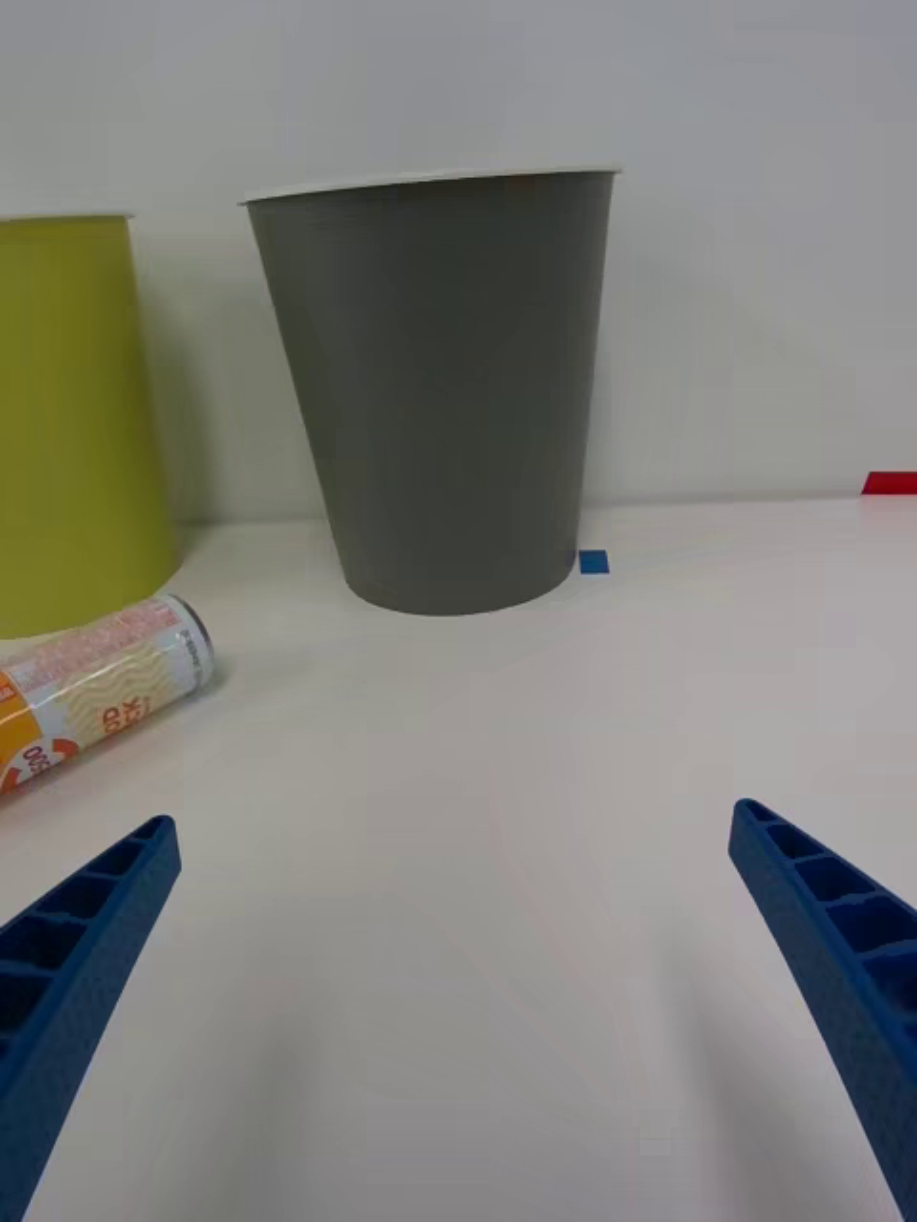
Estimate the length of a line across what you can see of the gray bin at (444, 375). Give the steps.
Actual size ≈ 22.6 cm
Opposite edges: (429, 180), (458, 613)
Size in pixels = sqrt((458 - 429)^2 + (613 - 180)^2) = 434 px
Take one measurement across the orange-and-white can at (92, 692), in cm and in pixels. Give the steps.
Actual size ≈ 5.2 cm
Opposite edges: (61, 634), (114, 733)
Size in pixels = sqrt((114 - 61)^2 + (733 - 634)^2) = 112 px
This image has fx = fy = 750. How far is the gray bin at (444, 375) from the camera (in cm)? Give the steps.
Distance from the camera = focal length * actual size / size in pixels = 750 * 22.6 / 434 = 39.1 cm
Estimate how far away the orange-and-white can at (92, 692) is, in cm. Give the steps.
Distance from the camera = focal length * actual size / size in pixels = 750 * 5.2 / 112 = 34.8 cm
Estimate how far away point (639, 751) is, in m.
0.328
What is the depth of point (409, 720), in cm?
35.9
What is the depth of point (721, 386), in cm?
55.2
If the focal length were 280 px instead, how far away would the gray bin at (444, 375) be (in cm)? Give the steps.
Distance from the camera = focal length * actual size / size in pixels = 280 * 22.6 / 434 = 14.6 cm
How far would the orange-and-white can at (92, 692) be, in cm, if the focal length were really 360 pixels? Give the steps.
Distance from the camera = focal length * actual size / size in pixels = 360 * 5.2 / 112 = 16.7 cm
